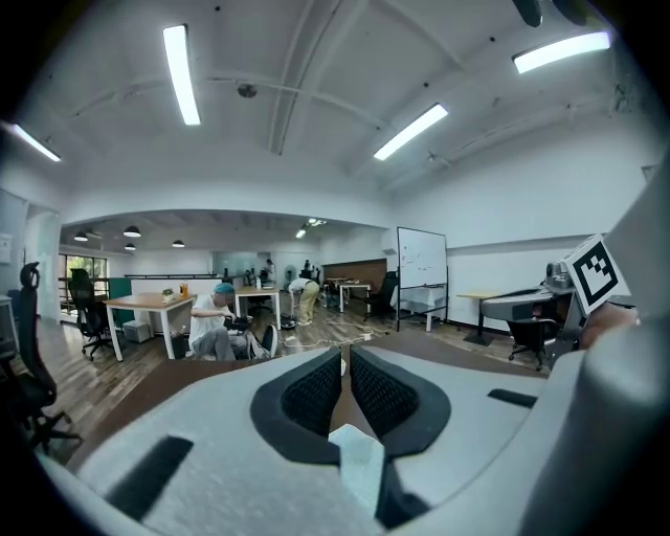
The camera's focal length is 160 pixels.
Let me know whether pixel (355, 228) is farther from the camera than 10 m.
No
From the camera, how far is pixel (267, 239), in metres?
~5.049 m
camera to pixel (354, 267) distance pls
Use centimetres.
~545.1 cm
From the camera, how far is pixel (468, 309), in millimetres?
~2295 mm
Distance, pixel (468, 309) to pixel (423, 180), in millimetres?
~2706 mm
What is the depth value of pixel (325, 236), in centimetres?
~568.1 cm
